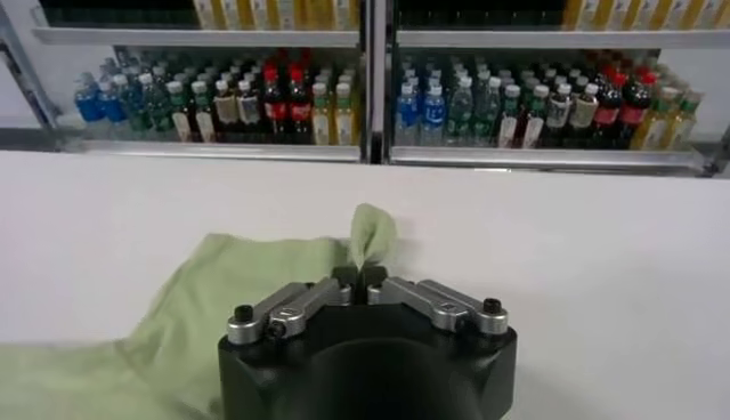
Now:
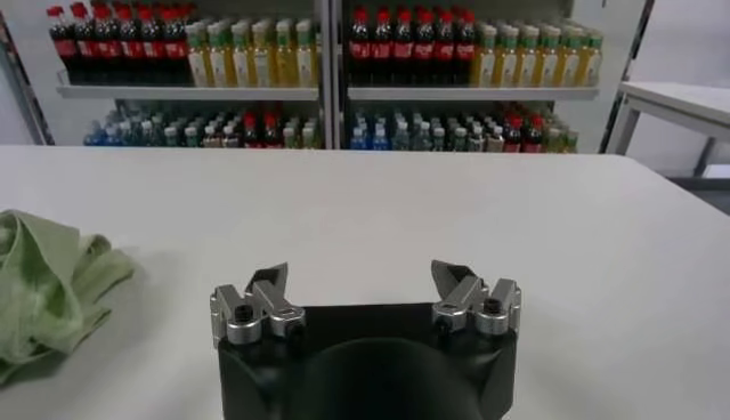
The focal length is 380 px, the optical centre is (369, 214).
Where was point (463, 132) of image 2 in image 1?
[544, 92]
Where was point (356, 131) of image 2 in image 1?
[404, 88]
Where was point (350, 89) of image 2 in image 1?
[400, 33]
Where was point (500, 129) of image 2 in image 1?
[594, 88]
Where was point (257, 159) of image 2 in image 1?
[271, 190]
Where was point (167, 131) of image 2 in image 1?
[170, 87]
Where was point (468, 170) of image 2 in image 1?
[689, 232]
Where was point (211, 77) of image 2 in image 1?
[220, 14]
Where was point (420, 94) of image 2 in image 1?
[490, 39]
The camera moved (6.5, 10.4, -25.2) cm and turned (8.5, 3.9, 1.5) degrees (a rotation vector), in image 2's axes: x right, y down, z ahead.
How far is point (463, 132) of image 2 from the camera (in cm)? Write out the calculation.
Match in image 1: (544, 92)
Lens distortion: small
Without the rotation = (544, 92) rotated by (-8.5, -3.9, -1.5) degrees = (506, 150)
Disparity in x = 506 - 463 = 43 px
Pixels from centre = 506 - 369 = 137 px
Depth = (focal length * move right - pixels from centre * move ahead) / disparity = (380 * 6.5 - 137 * (-25.2)) / 43 = (2470 - (-3452.4)) / 43 = 5922.4 / 43 = 137.7 cm
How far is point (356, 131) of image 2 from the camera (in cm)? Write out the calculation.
Match in image 1: (404, 88)
Lens distortion: small
Without the rotation = (404, 88) rotated by (-8.5, -3.9, -1.5) degrees = (375, 148)
Disparity in x = 375 - 356 = 19 px
Pixels from centre = 375 - 369 = 6 px
Depth = (focal length * move right - pixels from centre * move ahead) / disparity = (380 * 6.5 - 6 * (-25.2)) / 19 = (2470 - (-151.2)) / 19 = 2621.2 / 19 = 138.0 cm
